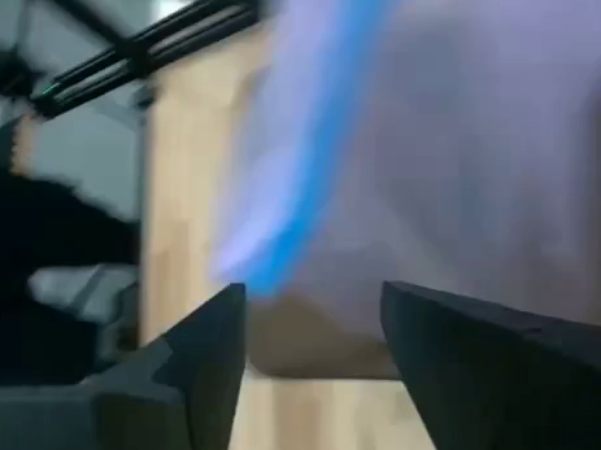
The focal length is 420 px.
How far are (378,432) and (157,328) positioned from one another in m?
0.307

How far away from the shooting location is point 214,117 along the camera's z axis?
0.593 m

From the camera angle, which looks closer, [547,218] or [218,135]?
[547,218]

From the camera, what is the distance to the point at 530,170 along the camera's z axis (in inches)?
14.73

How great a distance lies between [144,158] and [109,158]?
143.4cm

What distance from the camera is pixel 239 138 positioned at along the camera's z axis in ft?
1.856

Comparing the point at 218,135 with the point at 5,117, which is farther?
the point at 5,117

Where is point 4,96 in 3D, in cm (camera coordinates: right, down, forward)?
(-51.2, -22.2, 68.8)

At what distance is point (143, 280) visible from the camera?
1.911 feet

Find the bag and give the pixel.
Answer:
(479, 158)

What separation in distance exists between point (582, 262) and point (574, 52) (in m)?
0.190

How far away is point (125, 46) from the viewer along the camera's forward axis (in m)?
0.621

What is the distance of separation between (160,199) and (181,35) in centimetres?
26.6

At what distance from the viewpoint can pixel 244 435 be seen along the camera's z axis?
1.496 feet

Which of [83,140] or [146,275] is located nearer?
[146,275]

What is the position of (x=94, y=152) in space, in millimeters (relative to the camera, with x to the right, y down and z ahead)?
(-1002, -352, 1967)

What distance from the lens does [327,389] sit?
431mm

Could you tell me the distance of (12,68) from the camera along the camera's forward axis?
66.5 cm
